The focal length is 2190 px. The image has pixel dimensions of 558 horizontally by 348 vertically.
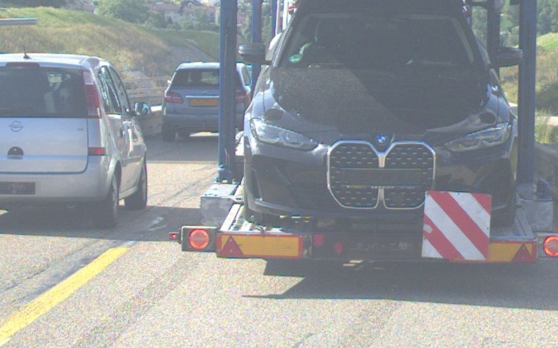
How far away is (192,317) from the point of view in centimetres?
1329

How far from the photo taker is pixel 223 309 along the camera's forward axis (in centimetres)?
1369

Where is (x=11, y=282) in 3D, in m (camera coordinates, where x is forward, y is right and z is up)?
(15.15, -1.84, -0.74)

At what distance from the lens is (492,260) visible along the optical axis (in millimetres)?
13729

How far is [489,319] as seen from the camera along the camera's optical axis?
1318cm

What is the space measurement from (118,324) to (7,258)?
169 inches

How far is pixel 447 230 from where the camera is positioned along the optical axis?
45.1 feet

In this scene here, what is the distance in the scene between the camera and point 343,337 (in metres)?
12.2

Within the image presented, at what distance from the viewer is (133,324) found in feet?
42.1

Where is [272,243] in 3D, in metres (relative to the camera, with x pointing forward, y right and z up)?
(13.87, -0.04, -0.44)

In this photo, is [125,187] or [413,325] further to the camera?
[125,187]

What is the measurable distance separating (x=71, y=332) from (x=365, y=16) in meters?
4.05

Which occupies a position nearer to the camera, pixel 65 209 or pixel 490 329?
pixel 490 329

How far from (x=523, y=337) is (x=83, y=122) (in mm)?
7419

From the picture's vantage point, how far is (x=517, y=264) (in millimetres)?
13884

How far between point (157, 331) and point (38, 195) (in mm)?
6654

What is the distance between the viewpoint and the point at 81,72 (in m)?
19.3

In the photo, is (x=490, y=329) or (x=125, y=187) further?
(x=125, y=187)

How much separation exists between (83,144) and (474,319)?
6.51 m

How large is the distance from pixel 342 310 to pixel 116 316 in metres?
1.40

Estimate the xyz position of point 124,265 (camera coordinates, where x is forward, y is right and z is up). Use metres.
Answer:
(16.42, -1.15, -0.68)
